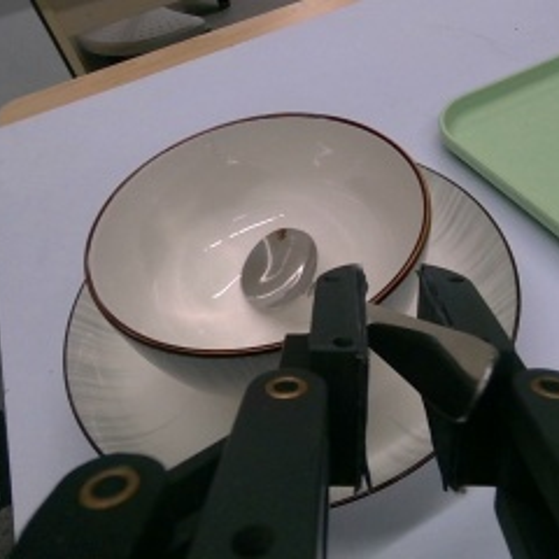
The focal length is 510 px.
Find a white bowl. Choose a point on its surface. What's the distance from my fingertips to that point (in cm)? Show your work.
Where the fingertips would meet: pixel (379, 313), depth ≈ 11.4 cm
White bowl: pixel (308, 173), depth ≈ 20.8 cm
Ahead = object depth - fingertip depth = 20.8 - 11.4 = 9.4 cm
Right of the fingertips ≈ -2.1 cm
Down from the fingertips ≈ -5.1 cm
Distance = √(ahead² + right² + down²) = √(9.4² + (-2.1)² + (-5.1)²) = 10.9 cm
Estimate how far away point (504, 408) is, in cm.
7.5
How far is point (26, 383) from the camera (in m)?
0.22
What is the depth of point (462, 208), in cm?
22.3
